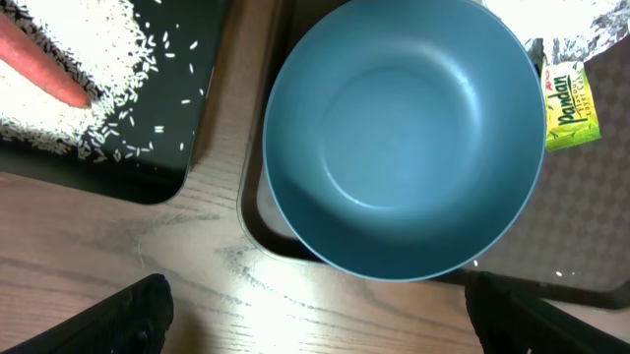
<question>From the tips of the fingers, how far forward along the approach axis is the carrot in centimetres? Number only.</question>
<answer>15.2</answer>
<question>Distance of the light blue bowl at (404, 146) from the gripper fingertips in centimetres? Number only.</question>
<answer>20.0</answer>
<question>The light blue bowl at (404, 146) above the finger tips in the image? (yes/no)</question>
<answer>yes</answer>
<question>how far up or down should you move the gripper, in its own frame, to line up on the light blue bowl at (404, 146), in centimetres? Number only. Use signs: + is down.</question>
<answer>2.3</answer>
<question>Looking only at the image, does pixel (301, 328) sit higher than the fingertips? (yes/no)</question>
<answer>no</answer>
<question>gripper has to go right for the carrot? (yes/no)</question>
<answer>no</answer>
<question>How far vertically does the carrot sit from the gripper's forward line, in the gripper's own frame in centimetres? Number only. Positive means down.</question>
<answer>-5.1</answer>
